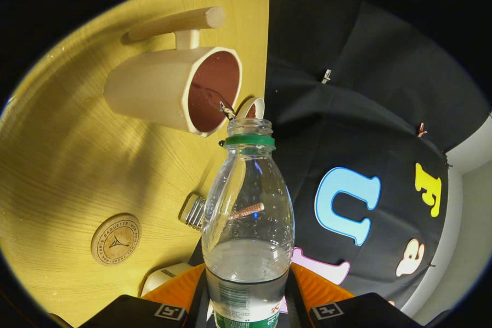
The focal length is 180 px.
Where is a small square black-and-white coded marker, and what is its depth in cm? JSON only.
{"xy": [170, 312], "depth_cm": 6.0}
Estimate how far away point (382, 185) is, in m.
0.704
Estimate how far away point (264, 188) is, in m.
0.098
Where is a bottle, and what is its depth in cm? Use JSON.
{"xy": [248, 218], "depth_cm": 9.6}
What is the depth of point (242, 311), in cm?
9.3
